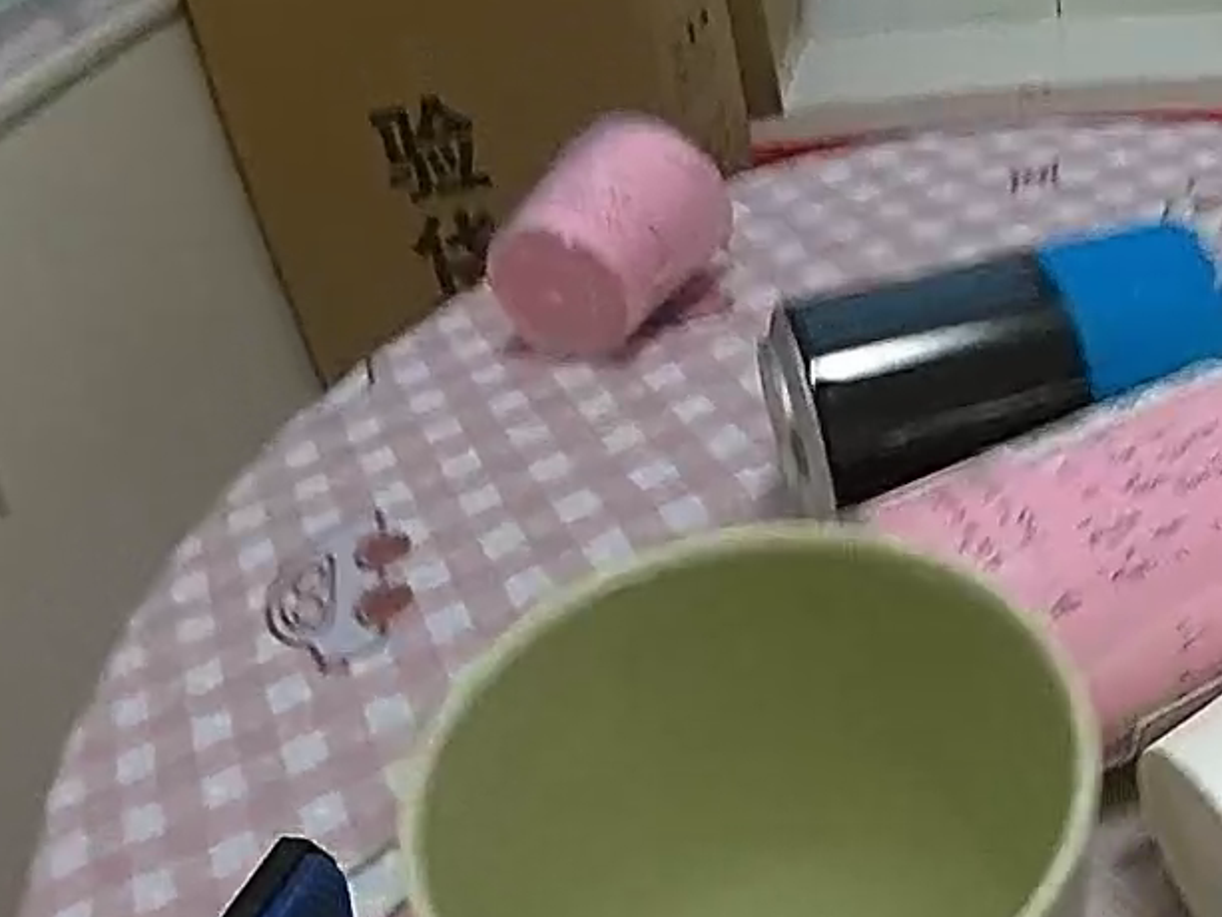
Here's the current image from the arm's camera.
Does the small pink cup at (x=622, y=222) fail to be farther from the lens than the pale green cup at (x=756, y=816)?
No.
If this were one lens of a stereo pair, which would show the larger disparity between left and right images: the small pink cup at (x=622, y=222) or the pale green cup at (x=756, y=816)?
The pale green cup.
